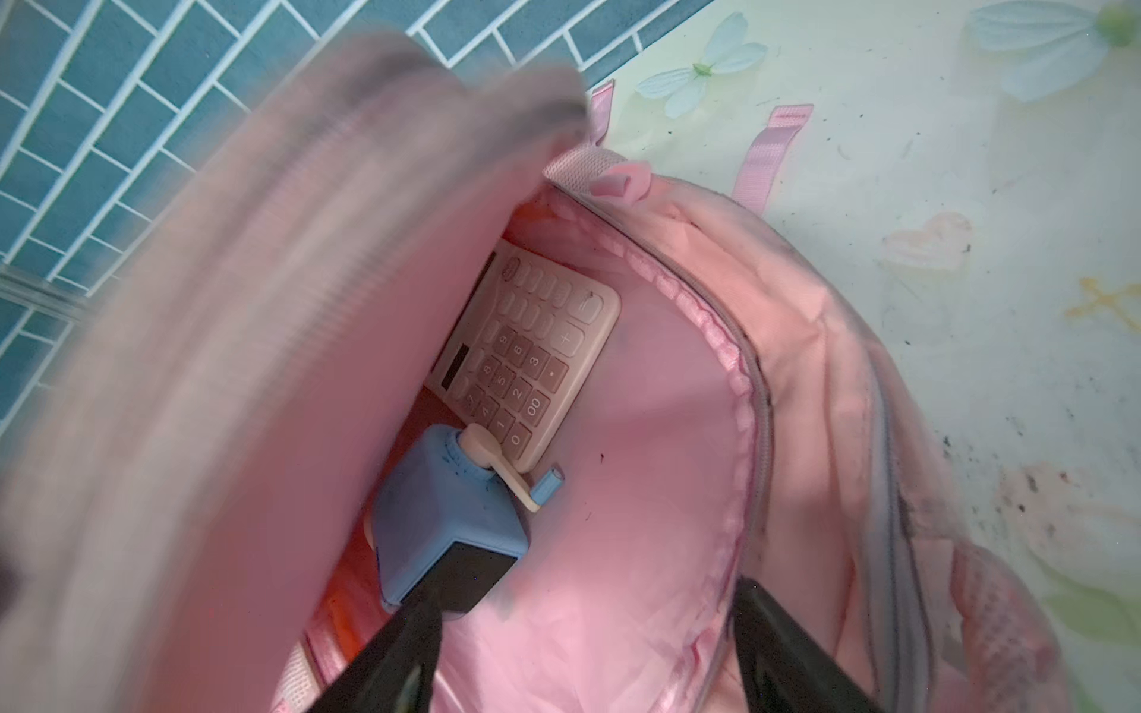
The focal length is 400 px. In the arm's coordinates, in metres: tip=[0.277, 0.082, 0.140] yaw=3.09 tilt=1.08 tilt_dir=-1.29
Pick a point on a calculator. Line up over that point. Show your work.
Calculator: at (536, 352)
Where the gripper would land: (721, 610)
Error right in the image ≈ -0.058 m
Error up in the image ≈ 0.110 m
Image right, in the arm's axes = (cos(yaw), sin(yaw)) = (cos(3.09), sin(3.09)) = (-0.999, 0.052)
Image up, in the arm's axes = (-sin(yaw), cos(yaw)) = (-0.052, -0.999)
Move = error right × image right + error up × image up = -0.058 × (-0.999, 0.052) + 0.110 × (-0.052, -0.999) = (0.052, -0.113) m
Goal = tip + move = (0.277, 0.082) + (0.052, -0.113) = (0.329, -0.031) m
Distance to move = √(0.052² + (-0.113)²) = 0.124 m
Lined up to begin with (within 0.02 m)? 0.124 ≥ 0.02, so no
